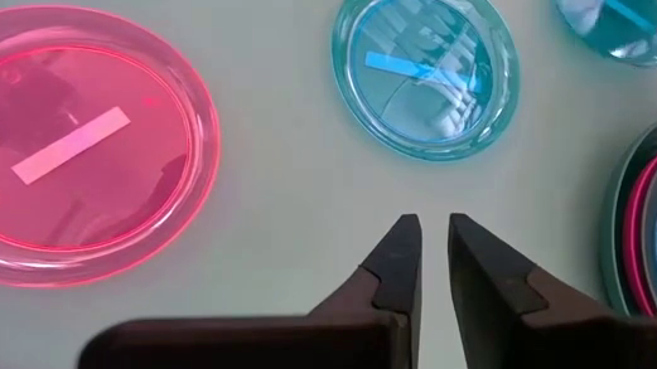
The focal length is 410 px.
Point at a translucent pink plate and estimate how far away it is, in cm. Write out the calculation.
Pixel: (106, 129)
Endpoints: (104, 14), (104, 276)
Size in pixels = 276 - 14 = 262 px
True size ~ 16.4 cm
Distance from the camera = focal length * true size / size in pixels = 410 * 16.4 / 262 = 25.7 cm
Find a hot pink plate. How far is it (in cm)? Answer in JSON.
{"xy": [633, 266], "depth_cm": 32.9}
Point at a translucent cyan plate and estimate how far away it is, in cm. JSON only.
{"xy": [425, 62], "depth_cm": 33.6}
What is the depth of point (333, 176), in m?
0.30
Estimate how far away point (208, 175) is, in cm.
26.9
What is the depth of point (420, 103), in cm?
32.8
